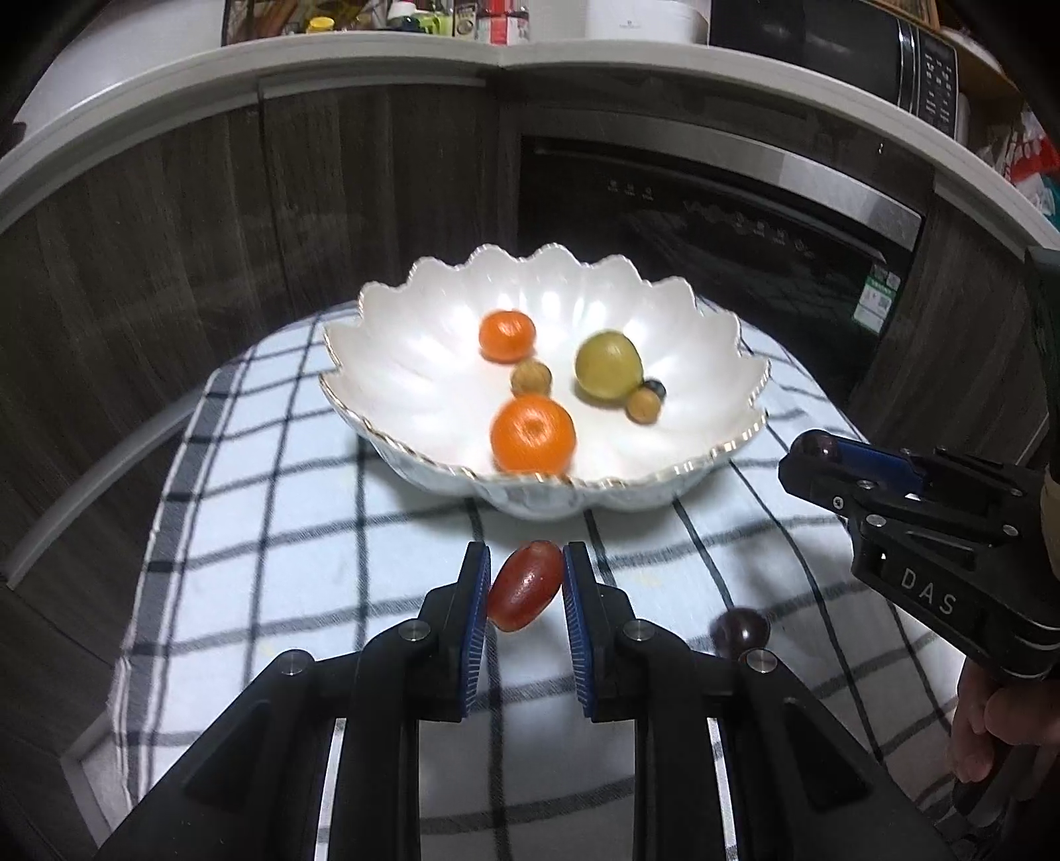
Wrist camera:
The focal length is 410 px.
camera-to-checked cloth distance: 20 centimetres
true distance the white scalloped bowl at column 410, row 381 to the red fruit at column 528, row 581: 21 centimetres
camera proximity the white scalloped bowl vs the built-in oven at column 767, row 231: The white scalloped bowl
